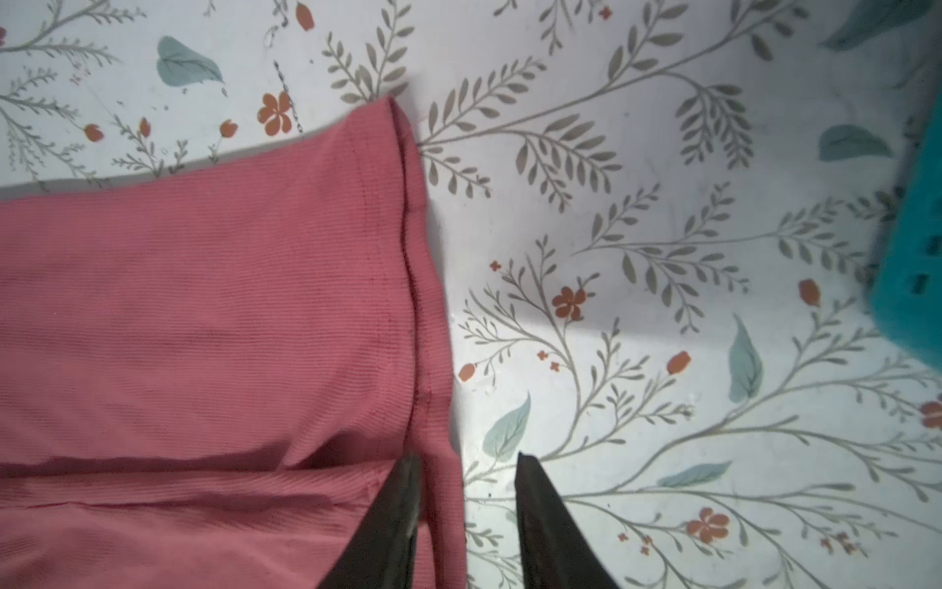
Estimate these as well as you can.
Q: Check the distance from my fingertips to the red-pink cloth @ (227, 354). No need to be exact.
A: approx. 5in
